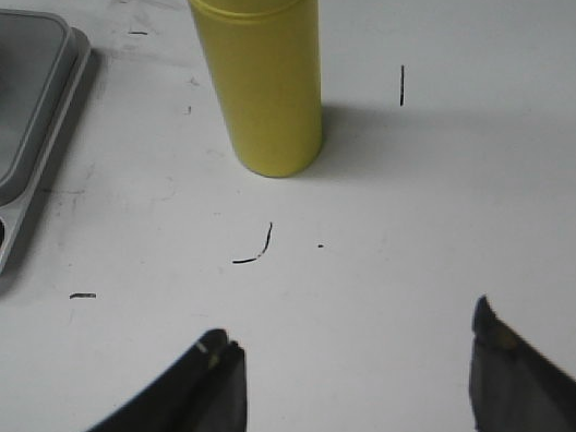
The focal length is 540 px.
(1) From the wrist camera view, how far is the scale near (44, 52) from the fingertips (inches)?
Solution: Roughly 13.8 inches
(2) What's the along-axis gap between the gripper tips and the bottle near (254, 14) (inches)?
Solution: Roughly 6.2 inches
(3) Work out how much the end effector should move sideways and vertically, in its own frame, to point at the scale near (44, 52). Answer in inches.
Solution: Left by 8.1 inches, up by 1.8 inches
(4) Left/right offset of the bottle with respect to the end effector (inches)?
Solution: Left by 1.7 inches
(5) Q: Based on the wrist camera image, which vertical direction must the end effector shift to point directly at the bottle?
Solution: Up
